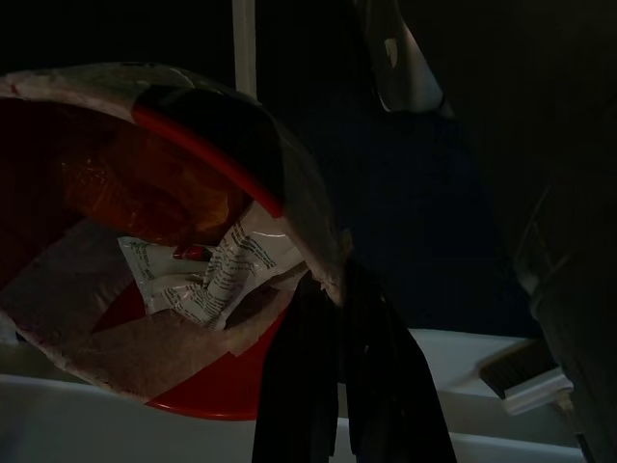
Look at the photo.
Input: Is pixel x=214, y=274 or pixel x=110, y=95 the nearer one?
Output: Pixel x=110, y=95
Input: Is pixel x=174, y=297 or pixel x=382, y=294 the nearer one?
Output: Pixel x=382, y=294
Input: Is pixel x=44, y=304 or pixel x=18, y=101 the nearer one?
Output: Pixel x=18, y=101
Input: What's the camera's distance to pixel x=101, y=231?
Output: About 14.9 cm
